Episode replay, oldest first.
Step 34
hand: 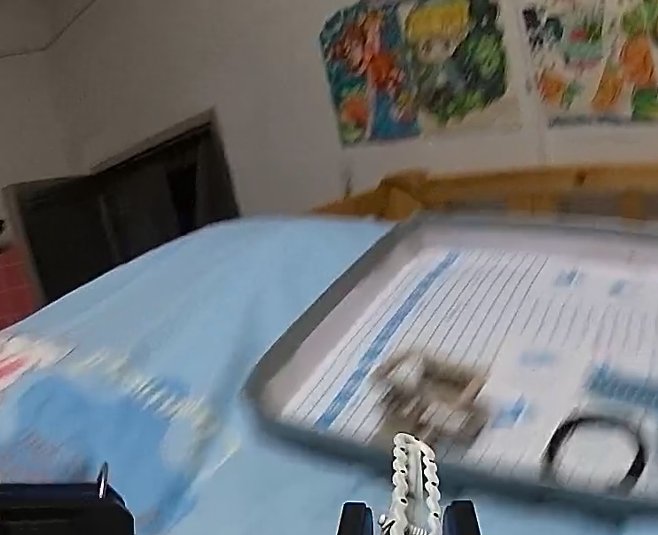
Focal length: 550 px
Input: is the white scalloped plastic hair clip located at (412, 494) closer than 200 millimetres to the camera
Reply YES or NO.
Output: YES
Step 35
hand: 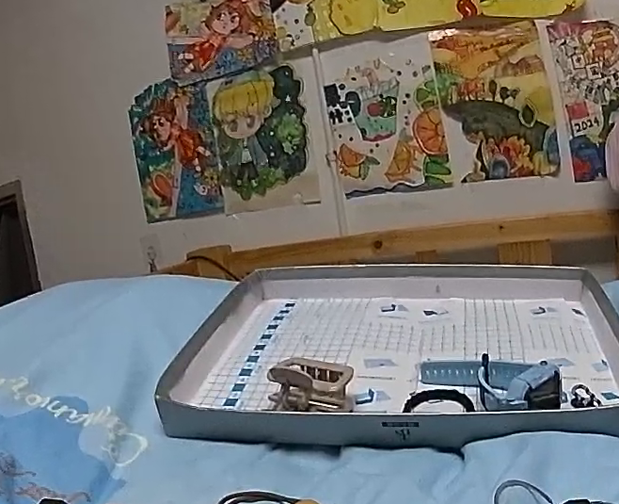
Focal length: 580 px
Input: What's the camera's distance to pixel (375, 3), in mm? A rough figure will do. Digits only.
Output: 1292
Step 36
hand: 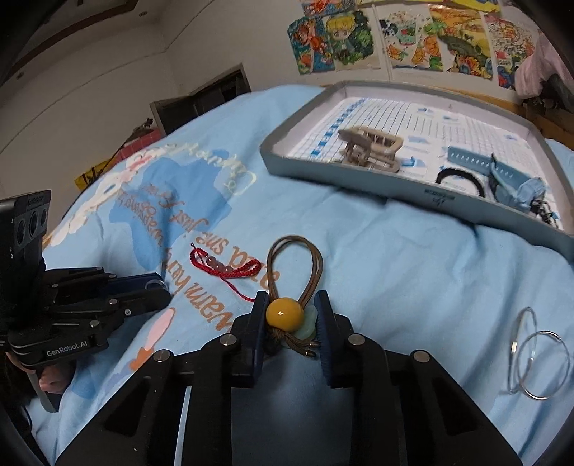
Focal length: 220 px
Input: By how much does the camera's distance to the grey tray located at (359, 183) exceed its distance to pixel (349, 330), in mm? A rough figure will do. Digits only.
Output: 89
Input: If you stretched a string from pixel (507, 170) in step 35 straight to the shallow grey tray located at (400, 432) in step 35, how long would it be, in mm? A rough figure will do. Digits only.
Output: 1033
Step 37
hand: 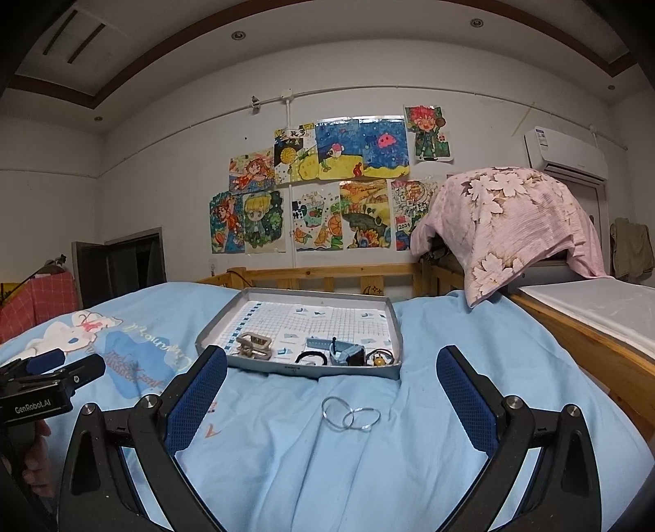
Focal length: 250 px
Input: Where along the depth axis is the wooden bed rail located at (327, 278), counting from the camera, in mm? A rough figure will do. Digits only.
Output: 1321
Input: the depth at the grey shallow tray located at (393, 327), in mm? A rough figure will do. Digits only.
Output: 476
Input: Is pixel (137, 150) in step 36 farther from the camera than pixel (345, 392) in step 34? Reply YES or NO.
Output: YES
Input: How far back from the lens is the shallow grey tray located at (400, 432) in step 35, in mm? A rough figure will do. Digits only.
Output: 352
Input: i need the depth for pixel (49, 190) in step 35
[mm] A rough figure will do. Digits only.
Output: 1664
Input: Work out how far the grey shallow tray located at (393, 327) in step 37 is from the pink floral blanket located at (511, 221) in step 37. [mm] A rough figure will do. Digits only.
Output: 372
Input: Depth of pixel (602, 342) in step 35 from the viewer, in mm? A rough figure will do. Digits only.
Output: 442
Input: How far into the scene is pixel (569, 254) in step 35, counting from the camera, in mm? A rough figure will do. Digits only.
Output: 1205
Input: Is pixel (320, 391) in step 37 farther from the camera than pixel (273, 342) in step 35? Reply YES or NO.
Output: NO
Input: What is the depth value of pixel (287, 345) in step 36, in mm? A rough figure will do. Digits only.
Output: 95
